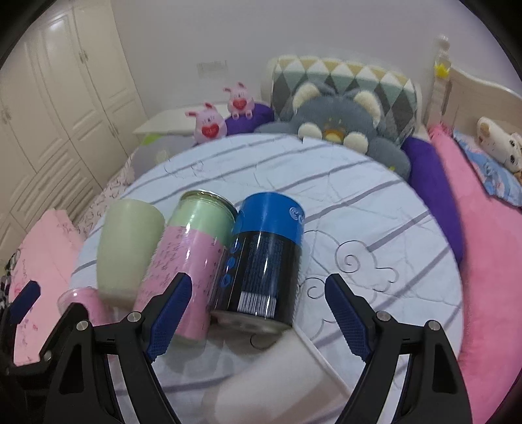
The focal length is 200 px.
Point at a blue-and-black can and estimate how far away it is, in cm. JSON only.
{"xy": [261, 261], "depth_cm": 13.8}
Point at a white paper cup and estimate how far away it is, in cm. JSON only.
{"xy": [271, 382], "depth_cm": 12.9}
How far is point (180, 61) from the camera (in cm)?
100.1
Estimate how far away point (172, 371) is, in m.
0.139
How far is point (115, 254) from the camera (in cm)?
15.6
